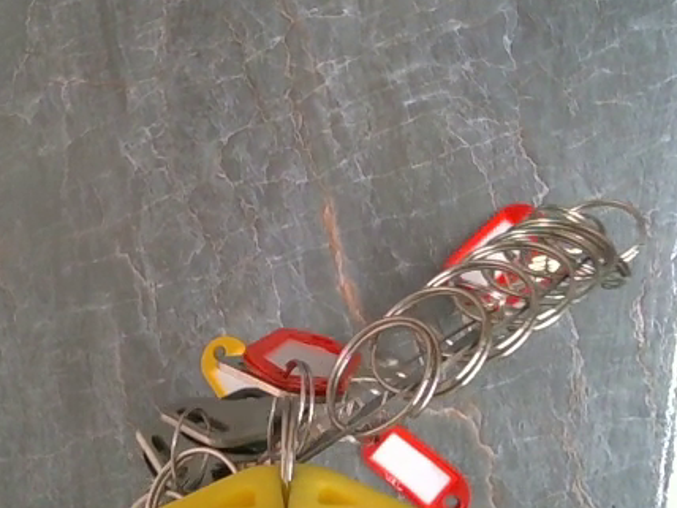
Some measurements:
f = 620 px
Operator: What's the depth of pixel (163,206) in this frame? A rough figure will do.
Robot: 27 centimetres
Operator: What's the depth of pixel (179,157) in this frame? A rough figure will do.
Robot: 27 centimetres
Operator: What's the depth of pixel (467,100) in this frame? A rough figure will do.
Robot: 26 centimetres
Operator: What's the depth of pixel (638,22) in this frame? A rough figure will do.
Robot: 25 centimetres
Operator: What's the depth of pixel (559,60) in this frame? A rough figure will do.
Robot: 26 centimetres
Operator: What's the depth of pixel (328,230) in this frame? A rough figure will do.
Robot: 26 centimetres
